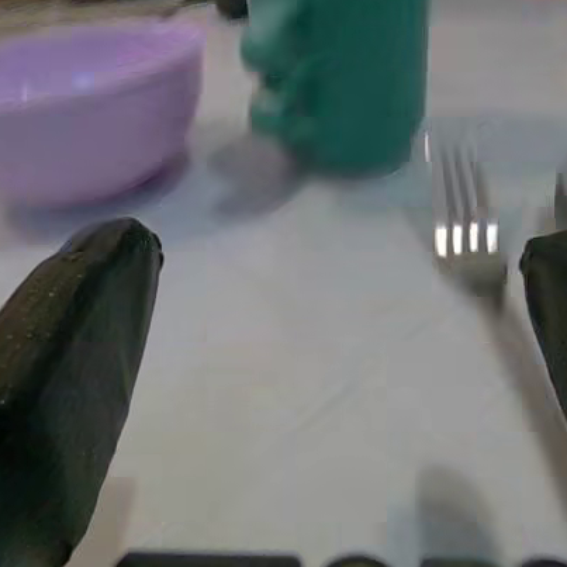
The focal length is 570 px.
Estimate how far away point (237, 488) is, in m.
0.133
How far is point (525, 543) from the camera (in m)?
0.116
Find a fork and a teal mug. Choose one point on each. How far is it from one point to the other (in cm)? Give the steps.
Fork: at (463, 230), depth: about 18.9 cm
Teal mug: at (341, 54), depth: about 21.5 cm
Gap in the image plane: about 7.6 cm
Depth gap = 21.5 - 18.9 = 2.6 cm
Straight-line distance = sqrt(gap in the image plane^2 + depth gap^2) = sqrt(7.6^2 + 2.6^2) = 8.0 cm
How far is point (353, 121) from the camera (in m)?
0.234
